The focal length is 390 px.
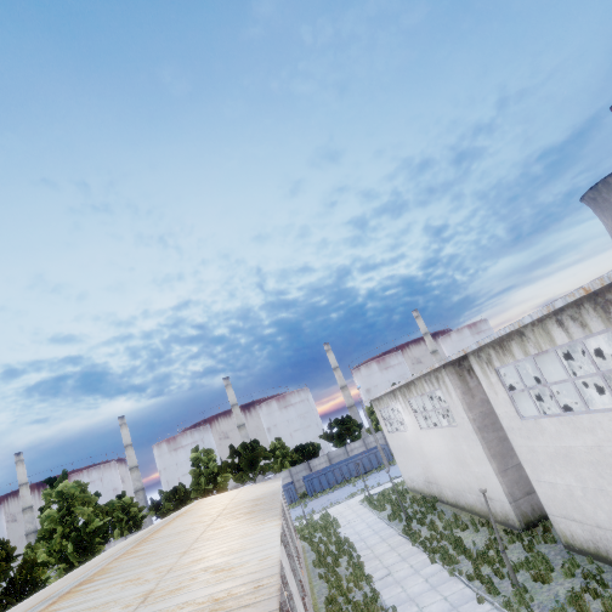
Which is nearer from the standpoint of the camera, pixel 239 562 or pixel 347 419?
pixel 239 562

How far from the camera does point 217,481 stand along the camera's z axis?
56.8 m

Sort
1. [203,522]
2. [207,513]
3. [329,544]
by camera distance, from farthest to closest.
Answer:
[329,544], [207,513], [203,522]

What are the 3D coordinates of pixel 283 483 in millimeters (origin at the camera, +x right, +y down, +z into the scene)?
(-3172, 25467, 53926)

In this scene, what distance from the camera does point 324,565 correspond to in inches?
857

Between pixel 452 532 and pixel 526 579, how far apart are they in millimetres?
6249

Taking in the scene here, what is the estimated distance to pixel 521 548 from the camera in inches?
607

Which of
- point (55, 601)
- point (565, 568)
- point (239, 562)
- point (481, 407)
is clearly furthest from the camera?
point (481, 407)

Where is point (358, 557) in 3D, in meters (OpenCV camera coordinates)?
(2.94, 14.14, 21.02)

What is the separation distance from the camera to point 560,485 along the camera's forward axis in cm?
1326

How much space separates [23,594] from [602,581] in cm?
2779

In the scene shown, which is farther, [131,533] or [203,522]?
[131,533]

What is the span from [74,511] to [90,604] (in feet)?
87.8

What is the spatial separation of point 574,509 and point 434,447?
421 inches

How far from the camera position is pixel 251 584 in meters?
7.34

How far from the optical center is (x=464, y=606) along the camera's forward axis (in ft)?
42.8

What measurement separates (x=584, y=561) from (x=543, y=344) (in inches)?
312

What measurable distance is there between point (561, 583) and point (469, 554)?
439 cm

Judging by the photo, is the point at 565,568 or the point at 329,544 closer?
the point at 565,568

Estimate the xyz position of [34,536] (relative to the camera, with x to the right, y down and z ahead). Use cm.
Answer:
(-5351, 4579, 7488)

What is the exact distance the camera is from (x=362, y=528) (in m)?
26.5

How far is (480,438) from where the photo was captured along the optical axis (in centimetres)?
1784

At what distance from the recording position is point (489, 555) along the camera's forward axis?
52.0 ft
